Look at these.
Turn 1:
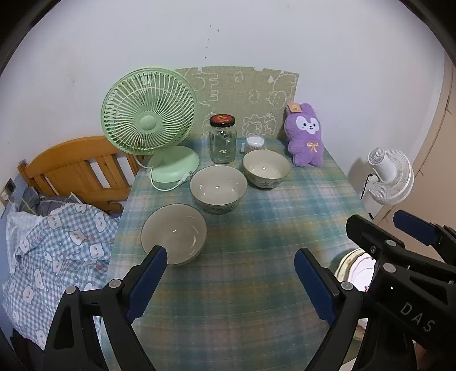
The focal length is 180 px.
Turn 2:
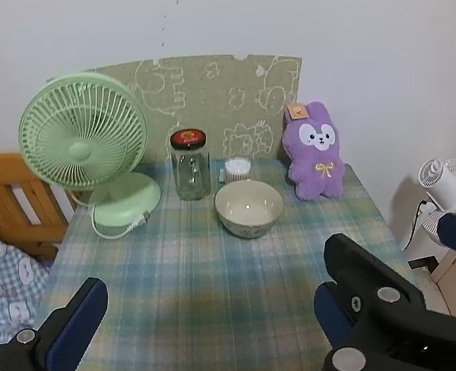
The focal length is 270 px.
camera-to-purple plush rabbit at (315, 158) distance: 55 centimetres
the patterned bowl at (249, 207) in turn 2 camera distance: 51 centimetres
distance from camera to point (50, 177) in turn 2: 38 centimetres
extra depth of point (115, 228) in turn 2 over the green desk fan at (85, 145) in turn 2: 16 centimetres
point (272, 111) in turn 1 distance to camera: 54 centimetres
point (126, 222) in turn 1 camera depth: 38 centimetres
